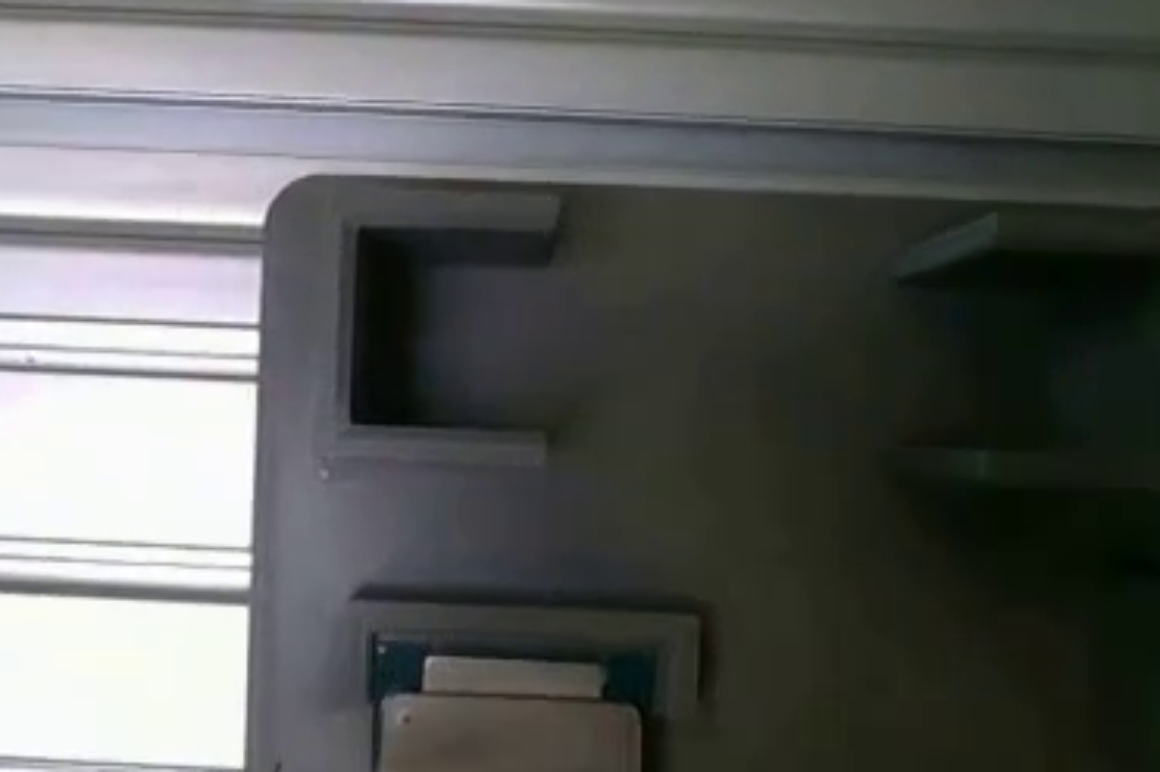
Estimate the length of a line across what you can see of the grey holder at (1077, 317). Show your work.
True size ≈ 3.8 cm
Opposite edges: (1052, 485), (1057, 216)
Apparent size = √((1057 − 1052)² + (485 − 216)²) = 269 px
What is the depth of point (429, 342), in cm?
21.0
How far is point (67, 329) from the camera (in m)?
0.219
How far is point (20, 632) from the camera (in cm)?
22.0
